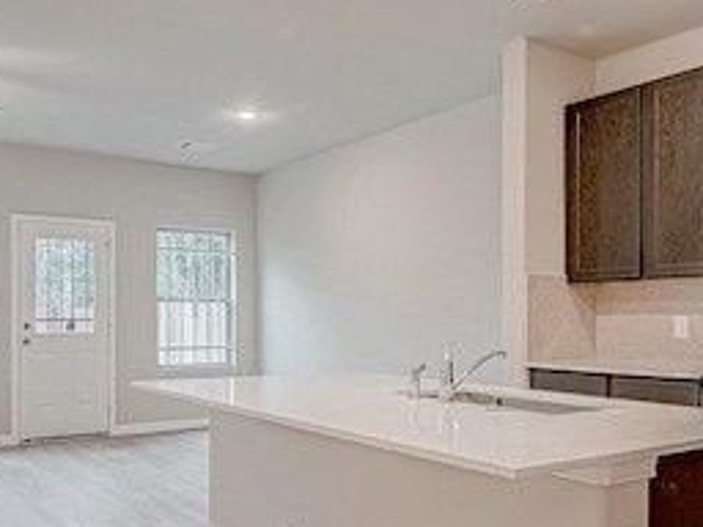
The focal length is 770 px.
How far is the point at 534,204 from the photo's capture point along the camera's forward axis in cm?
435

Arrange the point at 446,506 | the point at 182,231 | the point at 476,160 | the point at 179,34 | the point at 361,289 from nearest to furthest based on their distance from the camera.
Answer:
the point at 446,506 < the point at 179,34 < the point at 476,160 < the point at 361,289 < the point at 182,231

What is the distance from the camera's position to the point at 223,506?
3089 millimetres

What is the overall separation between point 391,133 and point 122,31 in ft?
8.71

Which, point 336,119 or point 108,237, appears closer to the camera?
point 336,119

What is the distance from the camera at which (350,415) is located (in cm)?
207

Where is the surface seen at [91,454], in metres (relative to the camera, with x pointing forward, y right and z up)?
(6.60, -2.19, -1.65)

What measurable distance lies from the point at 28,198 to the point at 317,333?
2.90m

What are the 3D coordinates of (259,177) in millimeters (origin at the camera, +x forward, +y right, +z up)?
(8584, -969, 899)

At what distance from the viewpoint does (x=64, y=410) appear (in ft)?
24.3

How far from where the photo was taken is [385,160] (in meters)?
6.57

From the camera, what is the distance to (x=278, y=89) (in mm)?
5440

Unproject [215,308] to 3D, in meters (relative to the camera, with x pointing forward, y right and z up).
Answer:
(8.44, -1.44, -0.52)

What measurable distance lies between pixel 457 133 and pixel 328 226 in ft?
6.32

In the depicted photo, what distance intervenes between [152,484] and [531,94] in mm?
3616

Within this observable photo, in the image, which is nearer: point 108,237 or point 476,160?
point 476,160

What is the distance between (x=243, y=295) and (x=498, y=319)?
384 cm

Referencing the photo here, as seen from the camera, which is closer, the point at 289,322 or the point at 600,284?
the point at 600,284

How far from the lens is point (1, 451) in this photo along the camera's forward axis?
682 cm

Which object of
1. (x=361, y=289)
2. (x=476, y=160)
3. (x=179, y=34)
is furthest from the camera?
(x=361, y=289)

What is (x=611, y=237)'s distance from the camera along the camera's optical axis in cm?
421

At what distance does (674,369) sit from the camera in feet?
12.3

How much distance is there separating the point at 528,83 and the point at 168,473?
12.3 ft
